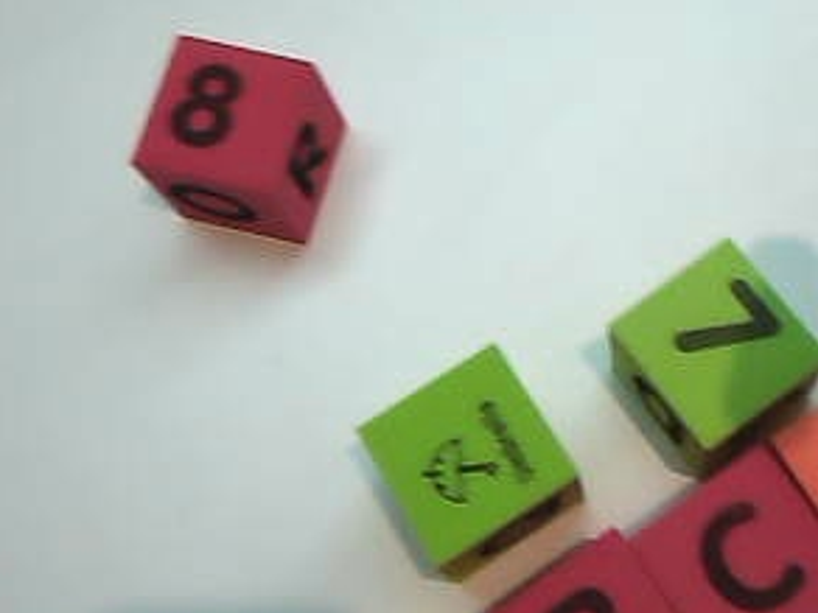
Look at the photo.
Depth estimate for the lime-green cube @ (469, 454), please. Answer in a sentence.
From where the picture was taken, the lime-green cube @ (469, 454) is about 39.0cm away.
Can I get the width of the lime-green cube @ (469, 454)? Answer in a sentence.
To fit around the lime-green cube @ (469, 454), the fingers should spread 5.0cm.
